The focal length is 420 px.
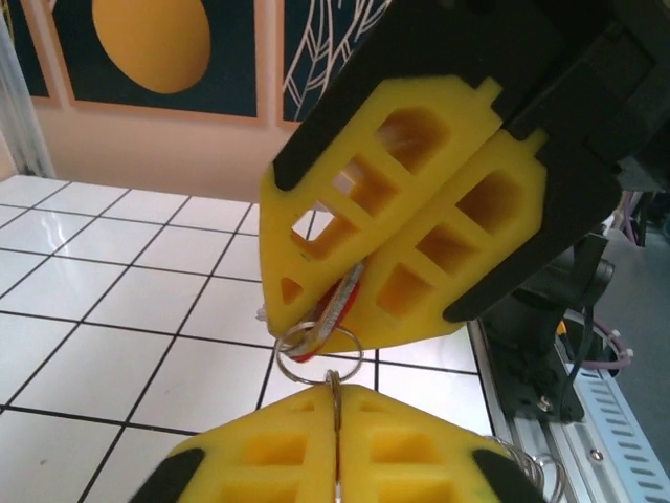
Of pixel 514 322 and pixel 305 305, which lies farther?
pixel 514 322

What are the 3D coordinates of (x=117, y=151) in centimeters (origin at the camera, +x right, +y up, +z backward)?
(-37.4, 17.8, -71.4)

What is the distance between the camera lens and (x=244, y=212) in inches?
24.64

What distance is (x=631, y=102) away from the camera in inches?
2.59

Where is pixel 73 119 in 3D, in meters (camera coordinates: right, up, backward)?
(-0.440, 0.227, -0.696)

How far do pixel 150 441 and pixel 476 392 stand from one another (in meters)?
0.281

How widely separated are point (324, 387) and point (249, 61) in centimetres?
63.0

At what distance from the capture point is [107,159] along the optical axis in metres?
0.725

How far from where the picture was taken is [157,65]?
2.083ft

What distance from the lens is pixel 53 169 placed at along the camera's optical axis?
74.7cm

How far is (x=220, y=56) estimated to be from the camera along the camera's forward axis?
61.9 cm

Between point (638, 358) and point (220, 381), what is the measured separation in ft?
1.393

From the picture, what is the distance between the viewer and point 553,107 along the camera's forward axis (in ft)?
0.217

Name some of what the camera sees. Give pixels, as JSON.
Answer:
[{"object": "keyring", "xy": [358, 357]}]

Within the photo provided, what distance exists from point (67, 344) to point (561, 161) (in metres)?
0.442

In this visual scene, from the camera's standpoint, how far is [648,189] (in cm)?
10.0

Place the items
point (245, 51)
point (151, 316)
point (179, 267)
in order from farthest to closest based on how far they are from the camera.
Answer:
point (245, 51), point (179, 267), point (151, 316)

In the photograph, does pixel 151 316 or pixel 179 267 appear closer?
pixel 151 316
